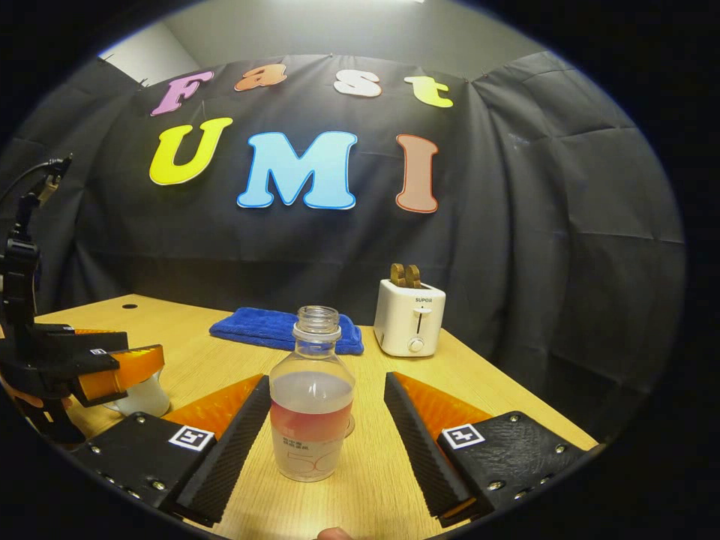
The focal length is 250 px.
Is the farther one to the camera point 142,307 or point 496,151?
point 496,151

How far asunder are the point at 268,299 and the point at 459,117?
1.009m

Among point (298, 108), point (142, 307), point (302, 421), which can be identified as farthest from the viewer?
point (298, 108)

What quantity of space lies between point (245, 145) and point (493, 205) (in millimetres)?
815

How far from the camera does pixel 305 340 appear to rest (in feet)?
0.436

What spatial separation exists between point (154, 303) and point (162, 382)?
484mm

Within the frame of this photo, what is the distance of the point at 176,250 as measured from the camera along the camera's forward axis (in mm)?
581

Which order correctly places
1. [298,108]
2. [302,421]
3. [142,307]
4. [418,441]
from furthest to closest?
[298,108] → [142,307] → [302,421] → [418,441]

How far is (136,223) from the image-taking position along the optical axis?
52.0cm

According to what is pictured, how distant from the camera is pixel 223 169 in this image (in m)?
0.591

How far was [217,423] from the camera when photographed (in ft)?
0.238

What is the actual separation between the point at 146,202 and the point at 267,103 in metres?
0.580

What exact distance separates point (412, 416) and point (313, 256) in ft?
1.888

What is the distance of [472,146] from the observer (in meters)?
0.681

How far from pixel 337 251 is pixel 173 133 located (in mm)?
807

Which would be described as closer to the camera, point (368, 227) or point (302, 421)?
point (302, 421)

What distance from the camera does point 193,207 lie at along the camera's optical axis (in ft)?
1.915

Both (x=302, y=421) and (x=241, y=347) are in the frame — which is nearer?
(x=302, y=421)

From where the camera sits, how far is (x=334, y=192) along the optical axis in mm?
632

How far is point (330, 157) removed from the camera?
0.629m

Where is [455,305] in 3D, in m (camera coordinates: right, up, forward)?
(0.294, -0.119, 0.686)

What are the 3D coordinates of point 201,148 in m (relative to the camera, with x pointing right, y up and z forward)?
(-0.504, 0.468, 0.569)

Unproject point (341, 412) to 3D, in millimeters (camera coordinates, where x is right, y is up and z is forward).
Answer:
(-8, -101, 127)
